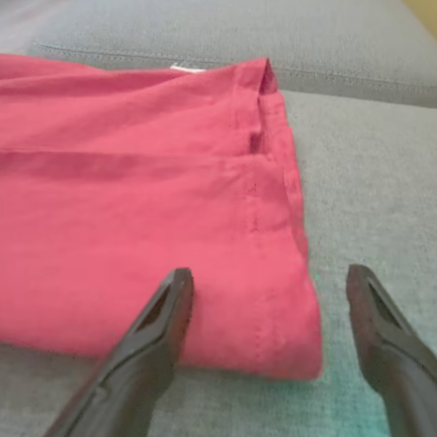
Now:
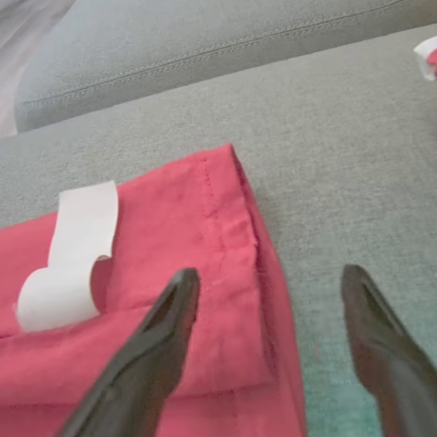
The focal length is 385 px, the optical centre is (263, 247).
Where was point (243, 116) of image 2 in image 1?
[312, 129]
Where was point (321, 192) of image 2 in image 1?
[400, 222]
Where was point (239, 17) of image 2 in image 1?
[291, 47]
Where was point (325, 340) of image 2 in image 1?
hidden
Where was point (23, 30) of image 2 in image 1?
out of view
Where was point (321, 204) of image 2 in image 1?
[401, 233]
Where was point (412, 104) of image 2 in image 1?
out of view
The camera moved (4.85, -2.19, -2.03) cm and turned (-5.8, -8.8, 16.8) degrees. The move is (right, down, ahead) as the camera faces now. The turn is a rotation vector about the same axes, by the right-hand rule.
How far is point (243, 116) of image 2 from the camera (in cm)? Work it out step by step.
In image 1: (312, 129)
Lens distortion: small
With the camera's turn undone = (312, 129) rotated by (5.8, 8.8, -16.8) degrees = (331, 63)
Shift in x = 331 - 243 = 88 px
Pixels from centre = 331 - 263 = 68 px
Depth = (focal length * move right - pixels from centre * move ahead) / shift = (385 * 4.85 - 68 * (-2.03)) / 88 = (1867.25 - (-138.04)) / 88 = 2005.29 / 88 = 22.8 cm
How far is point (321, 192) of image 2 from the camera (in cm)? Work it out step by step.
In image 1: (400, 222)
Lens distortion: small
With the camera's turn undone = (400, 222) rotated by (5.8, 8.8, -16.8) degrees = (453, 129)
Shift in x = 453 - 321 = 132 px
Pixels from centre = 453 - 263 = 190 px
Depth = (focal length * move right - pixels from centre * move ahead) / shift = (385 * 4.85 - 190 * (-2.03)) / 132 = (1867.25 - (-385.7)) / 132 = 2252.95 / 132 = 17.1 cm
